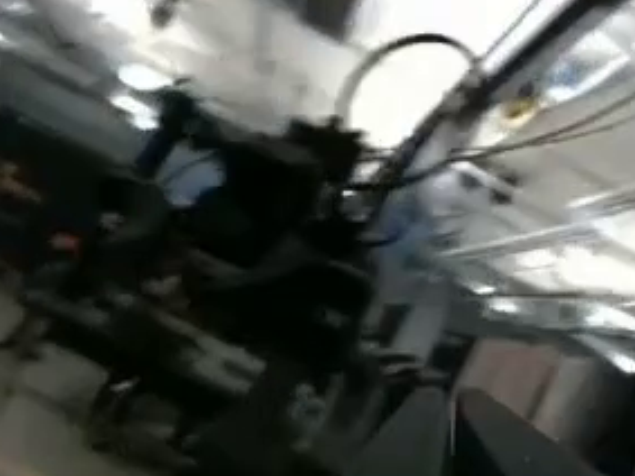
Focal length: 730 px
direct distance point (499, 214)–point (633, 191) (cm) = 95
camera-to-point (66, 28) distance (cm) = 494
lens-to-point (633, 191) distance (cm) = 437
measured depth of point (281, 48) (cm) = 460
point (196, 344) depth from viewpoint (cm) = 136
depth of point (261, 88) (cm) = 496
